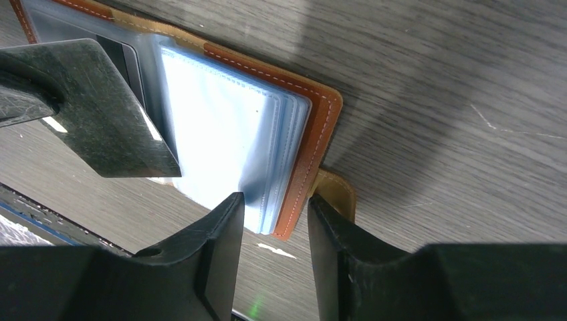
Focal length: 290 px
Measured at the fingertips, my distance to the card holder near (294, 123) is 2.1 inches.
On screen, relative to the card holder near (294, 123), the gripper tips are lower.
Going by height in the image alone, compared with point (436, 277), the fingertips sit higher.
